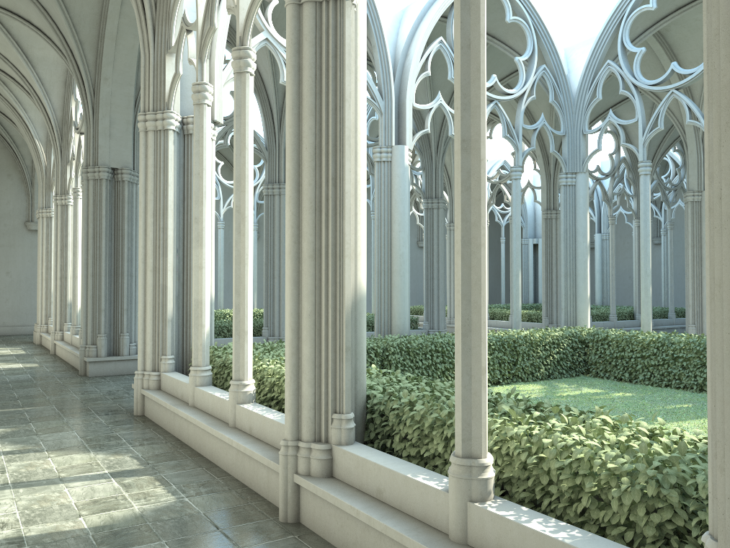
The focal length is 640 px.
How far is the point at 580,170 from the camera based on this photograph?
515 inches

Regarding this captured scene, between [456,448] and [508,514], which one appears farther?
[456,448]

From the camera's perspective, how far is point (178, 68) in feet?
27.0

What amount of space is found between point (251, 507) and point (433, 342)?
17.9 feet

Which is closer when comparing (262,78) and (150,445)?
(150,445)

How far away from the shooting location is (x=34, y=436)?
7327 millimetres

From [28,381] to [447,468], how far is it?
10.1 m

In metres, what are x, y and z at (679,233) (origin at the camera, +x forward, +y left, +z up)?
(29.47, -14.53, 1.85)

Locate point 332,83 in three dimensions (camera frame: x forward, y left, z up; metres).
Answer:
(4.66, 0.24, 1.39)

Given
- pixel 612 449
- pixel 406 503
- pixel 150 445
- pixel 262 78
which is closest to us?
pixel 612 449

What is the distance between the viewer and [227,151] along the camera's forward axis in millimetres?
26576

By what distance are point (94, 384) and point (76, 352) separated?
2471mm

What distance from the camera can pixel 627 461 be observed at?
10.2 ft

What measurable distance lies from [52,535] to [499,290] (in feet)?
108

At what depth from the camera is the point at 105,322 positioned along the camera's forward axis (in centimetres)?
1244

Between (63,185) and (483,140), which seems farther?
(63,185)

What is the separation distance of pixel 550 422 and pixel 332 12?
3.22 m

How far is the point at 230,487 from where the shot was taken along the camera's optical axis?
5.46 meters

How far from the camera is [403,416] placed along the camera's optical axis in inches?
178

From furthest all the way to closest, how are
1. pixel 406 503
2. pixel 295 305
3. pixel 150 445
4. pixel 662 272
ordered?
pixel 662 272, pixel 150 445, pixel 295 305, pixel 406 503

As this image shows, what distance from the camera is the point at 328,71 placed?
469cm

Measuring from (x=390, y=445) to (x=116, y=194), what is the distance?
32.4 ft

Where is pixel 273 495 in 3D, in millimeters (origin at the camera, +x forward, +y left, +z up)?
(5052, 723, -1750)
